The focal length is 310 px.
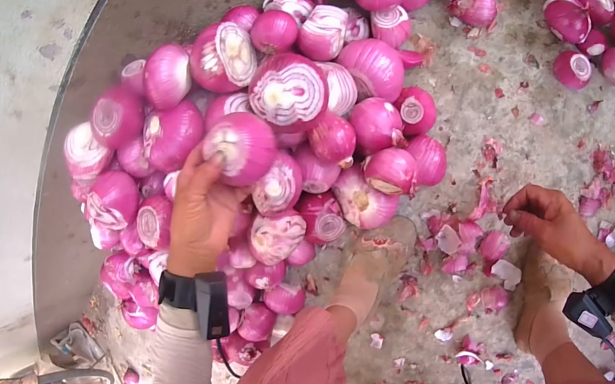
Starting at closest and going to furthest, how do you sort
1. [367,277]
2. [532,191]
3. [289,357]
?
[289,357], [532,191], [367,277]

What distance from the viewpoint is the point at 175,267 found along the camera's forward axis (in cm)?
30.0

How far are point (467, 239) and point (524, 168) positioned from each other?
15.0 centimetres

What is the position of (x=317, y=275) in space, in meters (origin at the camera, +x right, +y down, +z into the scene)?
(0.018, 0.161, 0.585)

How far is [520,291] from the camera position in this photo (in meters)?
0.422

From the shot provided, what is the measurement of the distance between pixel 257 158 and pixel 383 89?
0.716 feet

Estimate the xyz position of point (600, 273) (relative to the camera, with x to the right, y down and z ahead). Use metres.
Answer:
(0.295, 0.080, 0.201)

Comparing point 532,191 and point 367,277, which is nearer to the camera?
point 532,191

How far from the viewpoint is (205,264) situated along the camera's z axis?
30.9cm

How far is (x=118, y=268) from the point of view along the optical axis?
1.545ft

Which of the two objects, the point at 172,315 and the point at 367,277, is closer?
the point at 172,315

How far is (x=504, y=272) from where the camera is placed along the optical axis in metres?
0.432

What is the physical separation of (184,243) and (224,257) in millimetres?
198

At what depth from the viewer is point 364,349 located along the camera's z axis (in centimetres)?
56.4

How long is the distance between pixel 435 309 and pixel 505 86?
40.7 cm

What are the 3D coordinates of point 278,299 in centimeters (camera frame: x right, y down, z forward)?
(-5.6, 19.3, 53.9)

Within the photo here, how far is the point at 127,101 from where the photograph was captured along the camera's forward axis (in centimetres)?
36.7

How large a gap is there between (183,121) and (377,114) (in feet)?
0.830

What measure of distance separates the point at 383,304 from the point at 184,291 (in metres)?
0.375

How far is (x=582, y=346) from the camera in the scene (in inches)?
14.73

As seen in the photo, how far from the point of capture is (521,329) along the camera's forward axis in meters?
0.399

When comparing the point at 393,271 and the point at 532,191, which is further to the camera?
the point at 393,271

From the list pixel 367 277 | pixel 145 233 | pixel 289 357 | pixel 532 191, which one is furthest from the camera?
pixel 367 277
